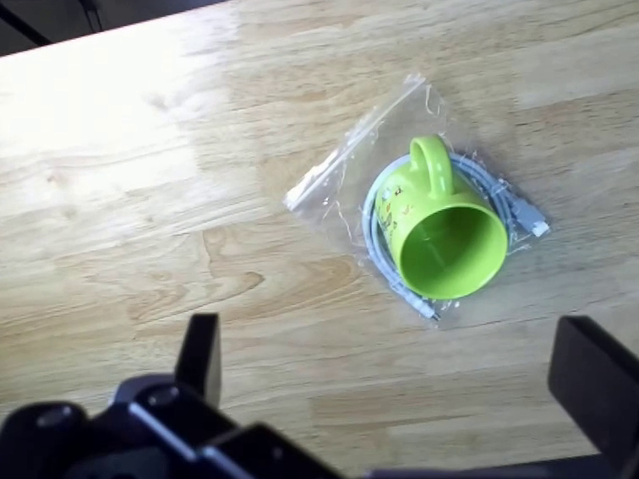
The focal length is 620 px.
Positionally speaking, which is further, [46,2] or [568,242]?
[46,2]

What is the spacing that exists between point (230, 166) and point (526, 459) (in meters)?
0.444

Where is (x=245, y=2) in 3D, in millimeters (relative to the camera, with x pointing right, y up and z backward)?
(-62, 196, -518)

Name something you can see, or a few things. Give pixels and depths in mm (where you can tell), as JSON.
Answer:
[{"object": "empty cup", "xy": [451, 251], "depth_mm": 551}, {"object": "coiled cable", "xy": [379, 247]}]

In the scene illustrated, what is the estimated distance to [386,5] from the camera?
1.702 ft

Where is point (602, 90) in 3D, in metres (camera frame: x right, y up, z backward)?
(0.234, 0.124, -0.542)

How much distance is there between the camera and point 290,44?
1.734 ft

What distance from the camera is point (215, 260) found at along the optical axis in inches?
23.47

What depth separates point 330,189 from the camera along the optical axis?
1.824 ft

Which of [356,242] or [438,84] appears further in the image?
[356,242]

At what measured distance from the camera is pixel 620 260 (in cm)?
59.6

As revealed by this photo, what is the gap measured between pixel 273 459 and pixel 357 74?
48.2 cm

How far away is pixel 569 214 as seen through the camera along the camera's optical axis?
580mm

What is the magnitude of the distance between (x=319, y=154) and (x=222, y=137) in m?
0.088

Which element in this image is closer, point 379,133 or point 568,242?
point 379,133

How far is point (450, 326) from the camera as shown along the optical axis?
2.036ft

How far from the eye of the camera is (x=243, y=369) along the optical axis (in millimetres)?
639

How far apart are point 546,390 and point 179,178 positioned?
425mm
